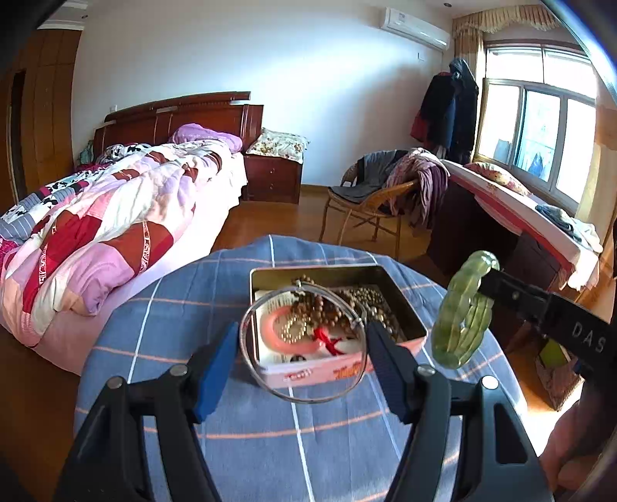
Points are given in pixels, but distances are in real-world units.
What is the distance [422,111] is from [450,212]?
1.11 m

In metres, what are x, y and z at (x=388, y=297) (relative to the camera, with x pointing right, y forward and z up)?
(0.128, 0.326, -0.049)

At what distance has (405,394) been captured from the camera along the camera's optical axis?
0.06 metres

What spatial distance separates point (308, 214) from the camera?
199.7 centimetres

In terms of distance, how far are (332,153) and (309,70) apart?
92.1 centimetres

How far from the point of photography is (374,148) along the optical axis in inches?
86.59

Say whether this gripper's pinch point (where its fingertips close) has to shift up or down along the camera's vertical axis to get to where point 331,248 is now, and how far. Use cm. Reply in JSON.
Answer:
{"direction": "up", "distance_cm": 6.3}

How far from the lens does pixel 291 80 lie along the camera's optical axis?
1.76m

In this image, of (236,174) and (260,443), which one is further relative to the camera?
(236,174)

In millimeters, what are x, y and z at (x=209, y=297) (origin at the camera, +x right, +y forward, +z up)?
(-127, 307, -47)

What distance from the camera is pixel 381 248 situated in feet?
5.29

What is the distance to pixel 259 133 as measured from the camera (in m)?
1.88

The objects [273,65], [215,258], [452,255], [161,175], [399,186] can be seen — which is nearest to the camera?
[215,258]

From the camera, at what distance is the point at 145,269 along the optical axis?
51.8 cm

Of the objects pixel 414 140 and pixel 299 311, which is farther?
pixel 414 140

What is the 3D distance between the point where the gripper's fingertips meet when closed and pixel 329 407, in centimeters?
13.7

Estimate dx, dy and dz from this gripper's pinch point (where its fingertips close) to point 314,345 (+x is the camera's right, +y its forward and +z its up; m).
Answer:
(0.015, 0.132, -0.060)

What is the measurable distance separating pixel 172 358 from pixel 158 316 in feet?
0.22

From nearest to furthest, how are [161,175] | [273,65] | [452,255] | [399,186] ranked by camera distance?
1. [161,175]
2. [399,186]
3. [452,255]
4. [273,65]

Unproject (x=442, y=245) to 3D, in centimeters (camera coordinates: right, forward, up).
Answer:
(100.6, 146.6, 12.7)

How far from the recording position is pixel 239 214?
188.9 cm

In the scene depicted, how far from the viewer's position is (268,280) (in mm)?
320

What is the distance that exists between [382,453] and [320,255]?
1.058ft

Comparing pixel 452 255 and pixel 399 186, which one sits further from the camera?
pixel 452 255

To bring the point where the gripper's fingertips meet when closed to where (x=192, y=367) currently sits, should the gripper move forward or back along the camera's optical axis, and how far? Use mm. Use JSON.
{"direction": "back", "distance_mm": 57}

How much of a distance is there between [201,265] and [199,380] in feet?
1.02

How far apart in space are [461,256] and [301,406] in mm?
1630
